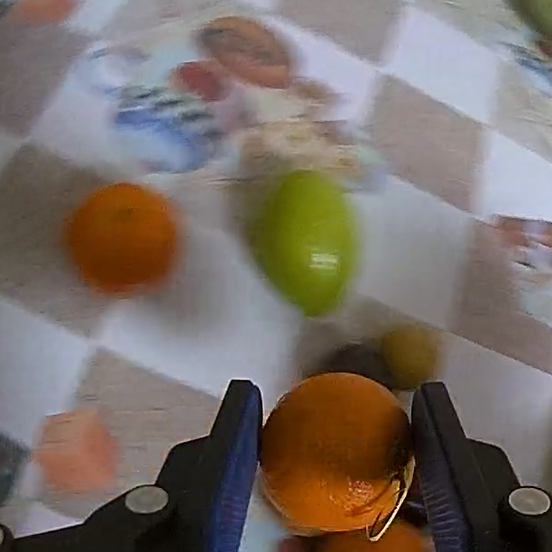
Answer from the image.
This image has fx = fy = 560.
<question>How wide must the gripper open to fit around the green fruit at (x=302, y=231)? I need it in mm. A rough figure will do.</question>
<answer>40 mm.</answer>
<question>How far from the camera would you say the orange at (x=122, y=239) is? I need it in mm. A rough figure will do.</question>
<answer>168 mm.</answer>
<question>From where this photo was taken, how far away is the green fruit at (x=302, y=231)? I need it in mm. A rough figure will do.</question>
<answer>192 mm.</answer>
